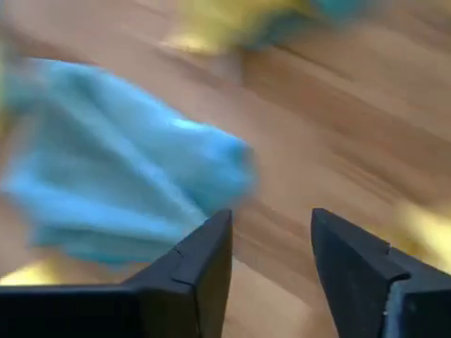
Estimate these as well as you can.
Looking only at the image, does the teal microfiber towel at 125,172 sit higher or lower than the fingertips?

The teal microfiber towel at 125,172 is higher in the image.

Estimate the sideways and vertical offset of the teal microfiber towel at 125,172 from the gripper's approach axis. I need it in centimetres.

It's 10 centimetres left and 3 centimetres down in the gripper's frame.

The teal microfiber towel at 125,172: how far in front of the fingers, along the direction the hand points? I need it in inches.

Roughly 5 inches.

